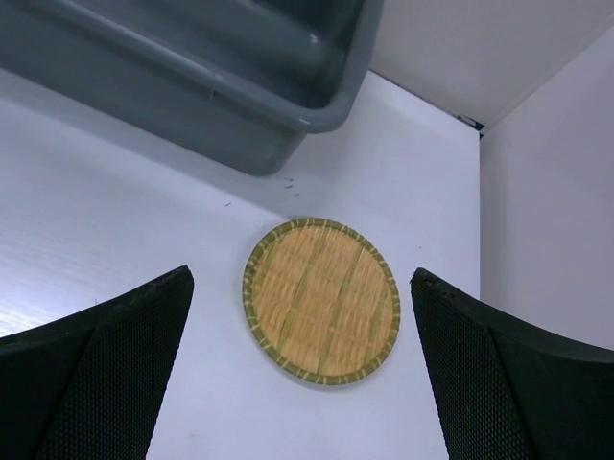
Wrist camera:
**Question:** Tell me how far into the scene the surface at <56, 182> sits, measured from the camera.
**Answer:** 35.0 cm

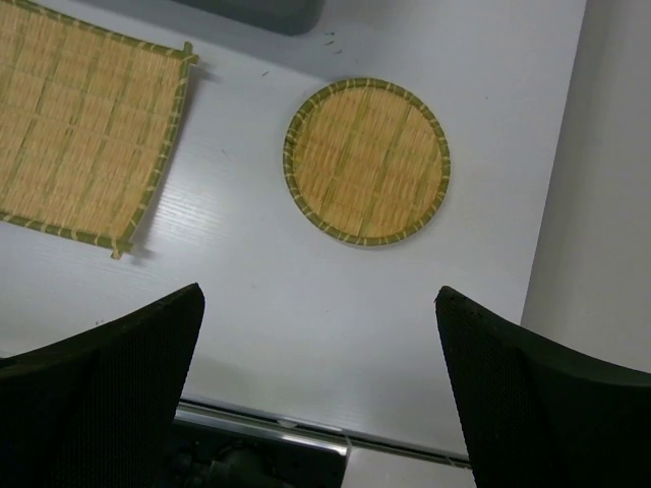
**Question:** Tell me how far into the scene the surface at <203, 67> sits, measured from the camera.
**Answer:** 41.1 cm

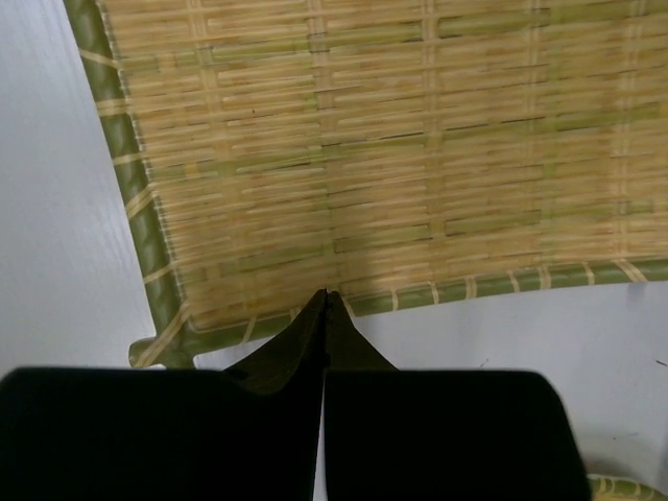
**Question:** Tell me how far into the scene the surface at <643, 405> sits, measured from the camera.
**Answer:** 21.0 cm

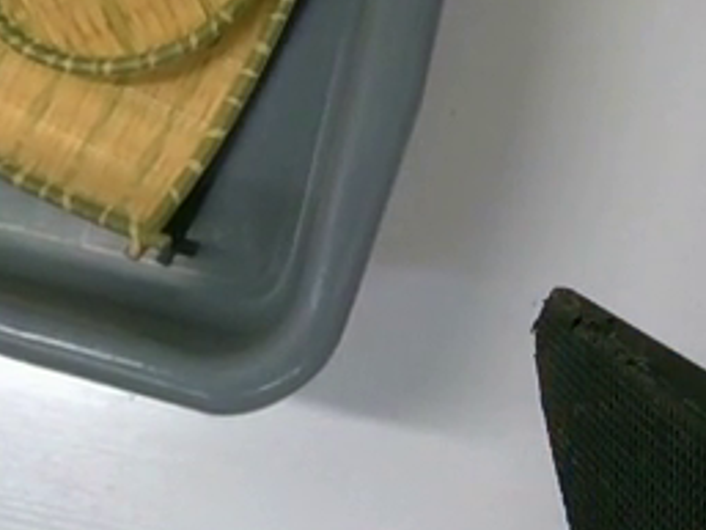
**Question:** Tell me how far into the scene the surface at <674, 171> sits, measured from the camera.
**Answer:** 54.1 cm

